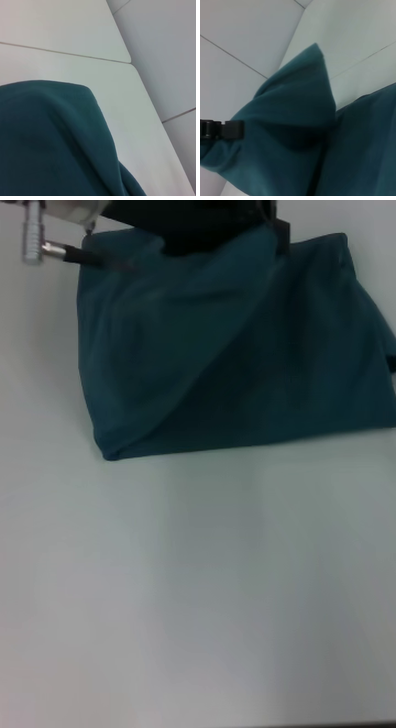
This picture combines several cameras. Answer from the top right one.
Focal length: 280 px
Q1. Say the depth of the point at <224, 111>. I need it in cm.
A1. Depth: 104.0 cm.

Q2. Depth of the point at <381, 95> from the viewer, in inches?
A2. About 16.8 in from the camera.

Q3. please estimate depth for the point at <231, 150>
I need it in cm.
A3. Approximately 37.7 cm.

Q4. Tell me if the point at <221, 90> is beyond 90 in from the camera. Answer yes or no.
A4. No

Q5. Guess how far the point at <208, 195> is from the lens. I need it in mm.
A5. It's roughly 967 mm from the lens.

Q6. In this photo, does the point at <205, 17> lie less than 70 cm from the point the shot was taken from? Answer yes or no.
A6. No

